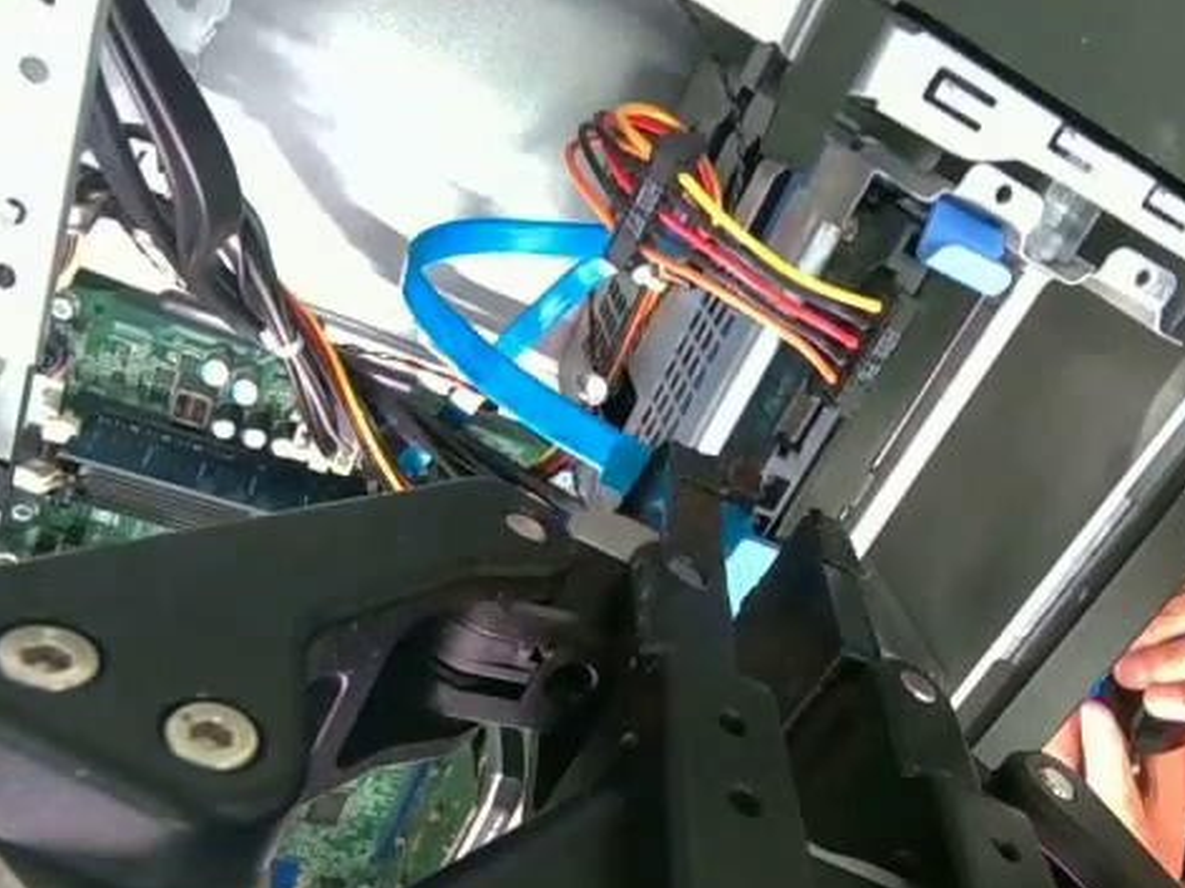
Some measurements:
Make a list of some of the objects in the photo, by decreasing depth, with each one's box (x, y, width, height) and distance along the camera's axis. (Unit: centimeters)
green circuit board: [53, 272, 241, 158], 29.4 cm
green circuit board: [465, 410, 86, 58], 29.2 cm
black cable bundle: [342, 350, 239, 163], 27.0 cm
blue plastic clip: [916, 199, 98, 98], 17.4 cm
multicolored power cable: [566, 103, 320, 282], 17.3 cm

